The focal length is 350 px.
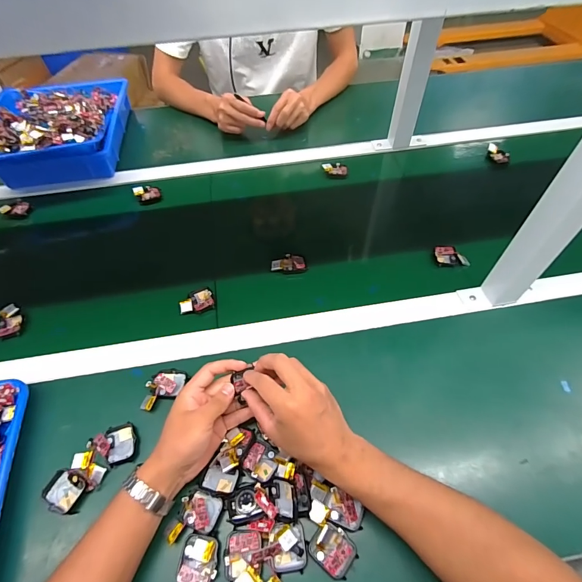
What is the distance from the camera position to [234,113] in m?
0.76

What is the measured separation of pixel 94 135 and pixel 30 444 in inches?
21.63

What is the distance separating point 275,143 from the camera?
845mm

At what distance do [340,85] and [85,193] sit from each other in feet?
2.21

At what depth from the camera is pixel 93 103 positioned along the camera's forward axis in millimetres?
745

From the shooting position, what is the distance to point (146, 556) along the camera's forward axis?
13.80 inches

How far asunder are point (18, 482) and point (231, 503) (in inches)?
9.70

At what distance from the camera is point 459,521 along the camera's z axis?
31.4 cm

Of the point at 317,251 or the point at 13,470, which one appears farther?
the point at 317,251

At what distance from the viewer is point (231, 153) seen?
0.82m

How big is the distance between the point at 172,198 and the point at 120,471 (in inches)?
19.67

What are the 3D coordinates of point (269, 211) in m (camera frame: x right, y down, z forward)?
(-0.078, -0.286, 1.277)

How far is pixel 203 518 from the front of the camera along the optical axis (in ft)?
1.21

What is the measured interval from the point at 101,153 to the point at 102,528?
0.64 meters

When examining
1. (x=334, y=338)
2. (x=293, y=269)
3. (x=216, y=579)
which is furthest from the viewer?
(x=293, y=269)

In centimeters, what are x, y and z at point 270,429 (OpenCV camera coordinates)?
(-2.2, 14.6, 36.4)

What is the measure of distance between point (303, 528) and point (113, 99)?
91.5cm

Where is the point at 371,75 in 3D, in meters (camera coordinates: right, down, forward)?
(0.534, -1.438, 2.396)

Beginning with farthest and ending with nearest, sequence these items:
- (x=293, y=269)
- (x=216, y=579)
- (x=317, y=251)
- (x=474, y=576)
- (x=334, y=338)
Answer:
(x=317, y=251) → (x=293, y=269) → (x=334, y=338) → (x=216, y=579) → (x=474, y=576)

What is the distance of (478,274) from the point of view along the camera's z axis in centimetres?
56.0

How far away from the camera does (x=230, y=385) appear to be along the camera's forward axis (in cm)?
40.7

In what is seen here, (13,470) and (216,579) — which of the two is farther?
(13,470)

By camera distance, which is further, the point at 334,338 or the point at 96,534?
the point at 334,338
